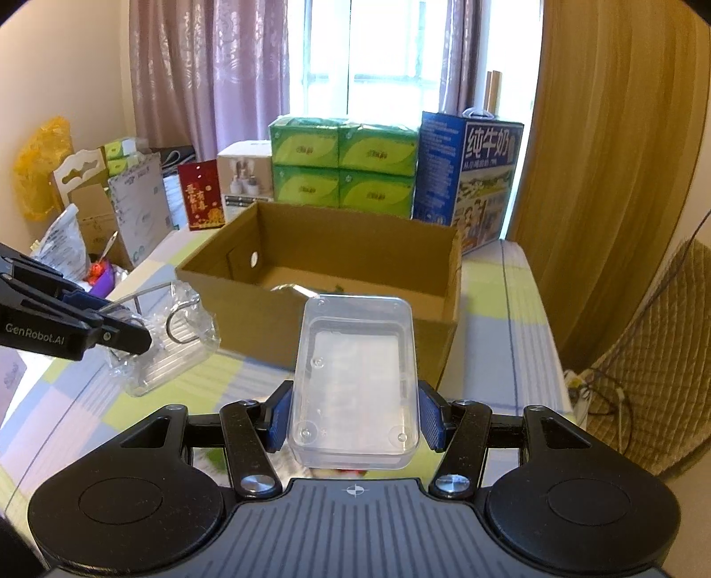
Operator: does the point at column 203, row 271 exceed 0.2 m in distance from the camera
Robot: Yes
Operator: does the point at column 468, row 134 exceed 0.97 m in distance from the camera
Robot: No
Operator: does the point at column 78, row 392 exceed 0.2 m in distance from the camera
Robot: Yes
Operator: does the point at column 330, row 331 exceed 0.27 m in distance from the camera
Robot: No
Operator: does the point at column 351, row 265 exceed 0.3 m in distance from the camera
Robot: Yes
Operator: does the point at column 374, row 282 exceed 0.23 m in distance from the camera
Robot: Yes
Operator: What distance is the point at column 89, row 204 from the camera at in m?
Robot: Around 0.929 m
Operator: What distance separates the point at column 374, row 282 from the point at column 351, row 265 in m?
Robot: Around 0.048 m
